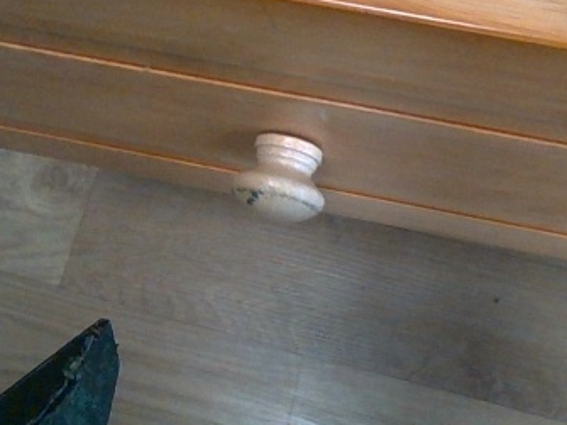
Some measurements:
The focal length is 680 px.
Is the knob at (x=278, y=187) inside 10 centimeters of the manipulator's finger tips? yes
